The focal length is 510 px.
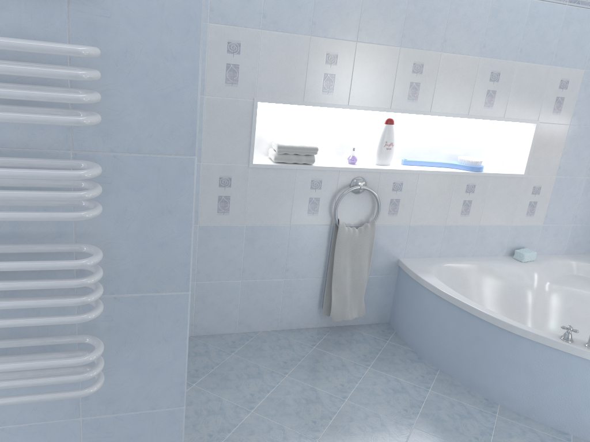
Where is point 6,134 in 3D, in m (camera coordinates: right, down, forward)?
(-0.57, -0.17, 1.00)

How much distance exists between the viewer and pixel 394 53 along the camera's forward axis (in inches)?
106

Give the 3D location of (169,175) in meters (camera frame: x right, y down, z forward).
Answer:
(-0.28, -0.10, 1.13)

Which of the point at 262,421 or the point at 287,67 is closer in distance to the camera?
the point at 262,421

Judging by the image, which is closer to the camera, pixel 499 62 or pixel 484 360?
pixel 484 360

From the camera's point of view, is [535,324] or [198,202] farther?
[535,324]

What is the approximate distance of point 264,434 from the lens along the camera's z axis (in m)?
2.21

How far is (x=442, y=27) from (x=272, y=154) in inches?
44.6

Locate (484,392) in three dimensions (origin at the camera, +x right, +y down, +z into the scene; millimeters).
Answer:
(978, 886, 2631)

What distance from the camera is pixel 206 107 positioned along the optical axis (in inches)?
98.7

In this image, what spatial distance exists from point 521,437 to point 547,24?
2.24 meters

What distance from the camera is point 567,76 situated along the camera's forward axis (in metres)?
3.08

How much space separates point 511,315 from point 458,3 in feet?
6.22

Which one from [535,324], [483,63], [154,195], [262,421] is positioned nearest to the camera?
[154,195]

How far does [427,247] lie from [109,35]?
100 inches

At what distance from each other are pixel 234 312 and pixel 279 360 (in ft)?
1.28

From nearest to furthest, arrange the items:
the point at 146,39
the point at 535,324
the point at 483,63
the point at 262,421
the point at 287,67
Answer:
the point at 146,39
the point at 262,421
the point at 287,67
the point at 483,63
the point at 535,324

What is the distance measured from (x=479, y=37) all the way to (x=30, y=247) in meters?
2.59

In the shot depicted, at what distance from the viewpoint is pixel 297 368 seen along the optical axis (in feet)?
8.86

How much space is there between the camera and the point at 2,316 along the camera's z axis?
3.67 feet

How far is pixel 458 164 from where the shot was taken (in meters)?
3.13

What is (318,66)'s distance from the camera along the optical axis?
261 centimetres

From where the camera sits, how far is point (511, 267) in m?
3.27
